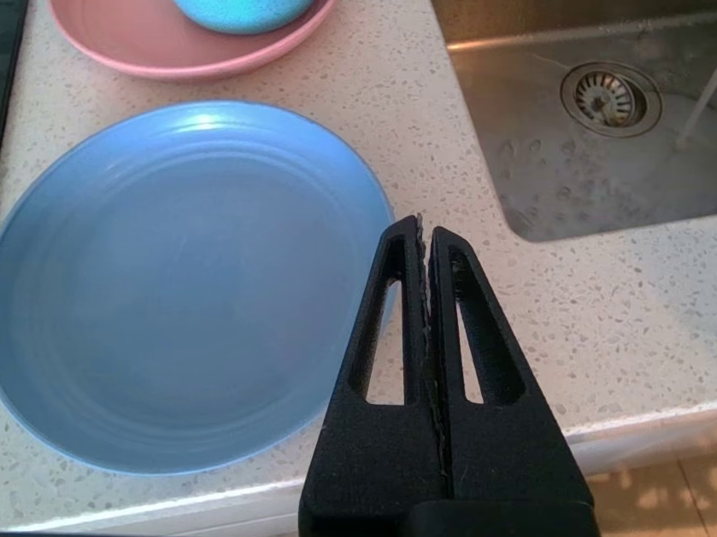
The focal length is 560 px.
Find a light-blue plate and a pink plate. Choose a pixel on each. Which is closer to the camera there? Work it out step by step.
Light-blue plate: at (179, 258), depth ≈ 30.1 cm
Pink plate: at (119, 17), depth ≈ 38.9 cm
Depths: 30.1 < 38.9
Closer to the camera: light-blue plate
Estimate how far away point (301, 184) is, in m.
0.314
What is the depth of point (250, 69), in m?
0.372
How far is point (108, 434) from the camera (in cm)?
24.8
